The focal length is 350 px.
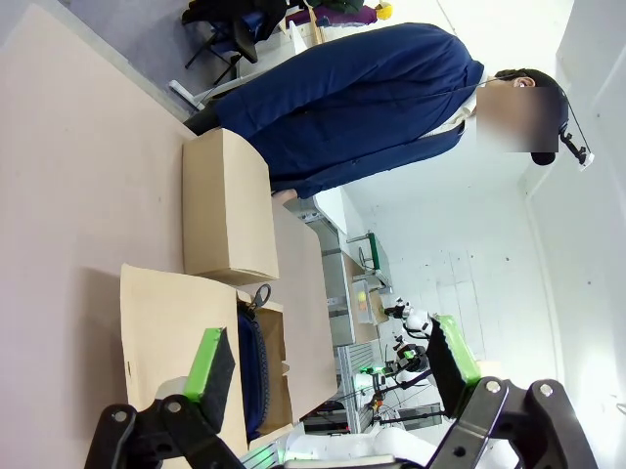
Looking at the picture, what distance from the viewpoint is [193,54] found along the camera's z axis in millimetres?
2002

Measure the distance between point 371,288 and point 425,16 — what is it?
6.932 ft

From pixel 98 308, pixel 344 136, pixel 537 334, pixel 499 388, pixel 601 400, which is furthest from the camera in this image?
pixel 537 334

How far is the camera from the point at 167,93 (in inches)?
67.72

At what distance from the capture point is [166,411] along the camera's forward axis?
0.09m

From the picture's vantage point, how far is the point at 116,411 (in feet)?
0.28

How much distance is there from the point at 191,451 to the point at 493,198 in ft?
13.76

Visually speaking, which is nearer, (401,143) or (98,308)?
(98,308)

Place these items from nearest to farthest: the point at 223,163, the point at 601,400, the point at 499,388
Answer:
the point at 499,388
the point at 223,163
the point at 601,400

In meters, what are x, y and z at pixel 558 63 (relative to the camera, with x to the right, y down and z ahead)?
(2.223, -1.597, 2.363)

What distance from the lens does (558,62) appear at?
2364mm

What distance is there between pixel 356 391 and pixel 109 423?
2.12 metres

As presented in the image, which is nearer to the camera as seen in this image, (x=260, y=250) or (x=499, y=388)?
(x=499, y=388)

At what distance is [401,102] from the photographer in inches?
30.68

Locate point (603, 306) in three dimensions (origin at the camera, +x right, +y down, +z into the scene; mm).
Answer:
(2488, 570, 2261)

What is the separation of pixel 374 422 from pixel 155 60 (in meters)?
2.69

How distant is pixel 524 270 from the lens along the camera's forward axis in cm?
330.7

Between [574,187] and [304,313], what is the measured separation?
2997mm

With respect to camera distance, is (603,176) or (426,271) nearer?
(603,176)

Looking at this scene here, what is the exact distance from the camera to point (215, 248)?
52.2 cm

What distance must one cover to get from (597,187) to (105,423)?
333.4 cm

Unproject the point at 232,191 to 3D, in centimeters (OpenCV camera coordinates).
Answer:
(-12.9, -7.7, 55.7)

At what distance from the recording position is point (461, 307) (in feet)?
11.14
